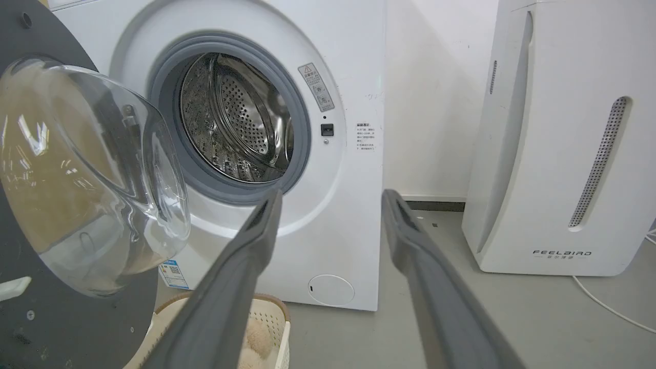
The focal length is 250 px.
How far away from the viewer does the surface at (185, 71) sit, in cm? 50.8 cm
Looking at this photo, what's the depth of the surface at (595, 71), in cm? 45.1 cm
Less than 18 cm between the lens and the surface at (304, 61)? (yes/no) No
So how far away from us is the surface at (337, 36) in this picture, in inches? 14.5 in
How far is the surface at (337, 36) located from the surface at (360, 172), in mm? 221 mm
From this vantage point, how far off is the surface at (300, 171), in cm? 49.8 cm
